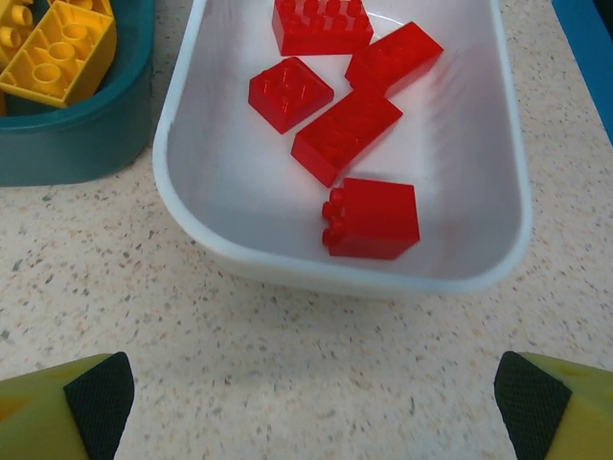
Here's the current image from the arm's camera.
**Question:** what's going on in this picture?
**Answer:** a gripper is held over a speckled surface with a white tub of red toy bricks and a teal container of yellow ones.

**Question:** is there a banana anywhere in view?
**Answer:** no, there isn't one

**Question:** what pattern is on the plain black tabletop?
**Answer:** the tabletop isn't plain black, it's a pale surface with little speckles.

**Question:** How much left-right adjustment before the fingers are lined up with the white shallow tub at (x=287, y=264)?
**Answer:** 9 millimeters to the left.

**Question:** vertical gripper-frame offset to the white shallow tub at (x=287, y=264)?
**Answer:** Should be 4 millimeters up.

